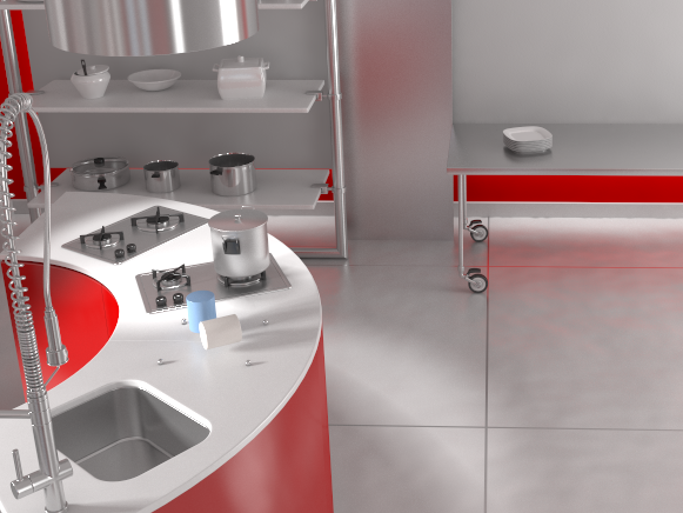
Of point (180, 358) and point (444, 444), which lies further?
point (444, 444)

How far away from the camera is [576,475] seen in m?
3.83

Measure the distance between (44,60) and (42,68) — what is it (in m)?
0.05

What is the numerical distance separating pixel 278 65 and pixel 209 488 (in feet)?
11.3

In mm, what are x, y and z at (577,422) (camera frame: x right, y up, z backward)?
(942, -664, -4136)

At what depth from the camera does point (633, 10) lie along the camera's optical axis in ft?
17.2

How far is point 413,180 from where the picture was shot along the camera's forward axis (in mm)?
5713

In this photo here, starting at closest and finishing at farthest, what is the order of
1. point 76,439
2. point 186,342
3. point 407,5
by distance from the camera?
point 76,439, point 186,342, point 407,5

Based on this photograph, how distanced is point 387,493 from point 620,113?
105 inches

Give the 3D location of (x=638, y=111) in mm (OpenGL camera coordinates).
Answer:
(1594, 777, -5445)

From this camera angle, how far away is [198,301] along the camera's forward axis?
3.06 metres

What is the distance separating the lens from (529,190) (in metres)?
6.03

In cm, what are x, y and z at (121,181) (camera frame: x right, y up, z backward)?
(-116, 40, -567)

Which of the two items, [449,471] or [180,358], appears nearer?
[180,358]

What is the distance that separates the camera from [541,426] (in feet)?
13.6

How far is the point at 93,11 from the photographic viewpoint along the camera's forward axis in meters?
3.03

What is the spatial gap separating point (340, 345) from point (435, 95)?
4.96ft

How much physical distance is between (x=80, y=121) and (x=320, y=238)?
1.47 m

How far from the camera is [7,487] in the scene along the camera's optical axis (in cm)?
251

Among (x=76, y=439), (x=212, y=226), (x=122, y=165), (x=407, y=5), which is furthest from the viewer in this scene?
(x=122, y=165)

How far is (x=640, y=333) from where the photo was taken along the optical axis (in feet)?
15.6

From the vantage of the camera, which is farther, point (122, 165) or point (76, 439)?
point (122, 165)

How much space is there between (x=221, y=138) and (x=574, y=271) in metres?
2.07
